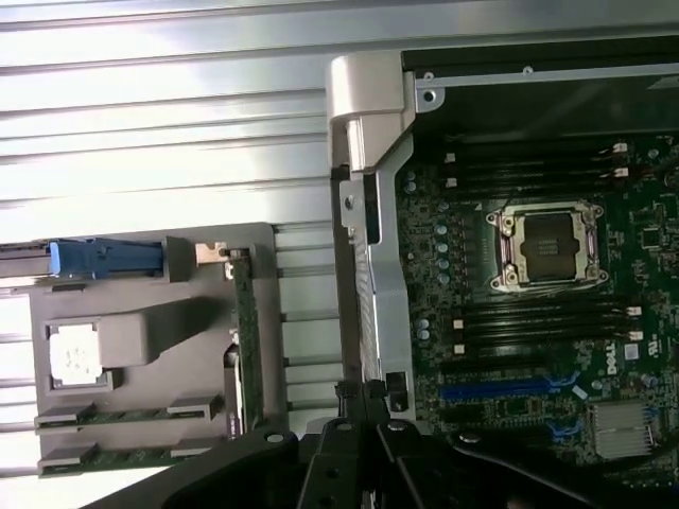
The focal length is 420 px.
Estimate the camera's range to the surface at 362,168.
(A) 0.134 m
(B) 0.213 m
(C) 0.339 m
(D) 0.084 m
(B) 0.213 m

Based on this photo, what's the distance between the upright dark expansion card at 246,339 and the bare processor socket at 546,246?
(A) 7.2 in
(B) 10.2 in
(B) 10.2 in

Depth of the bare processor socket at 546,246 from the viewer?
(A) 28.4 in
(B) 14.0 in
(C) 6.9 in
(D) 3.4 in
(B) 14.0 in

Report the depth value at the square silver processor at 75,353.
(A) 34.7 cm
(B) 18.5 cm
(A) 34.7 cm

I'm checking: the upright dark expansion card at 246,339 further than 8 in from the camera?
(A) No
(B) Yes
(B) Yes

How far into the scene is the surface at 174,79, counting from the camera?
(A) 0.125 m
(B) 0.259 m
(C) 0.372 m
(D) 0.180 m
(C) 0.372 m

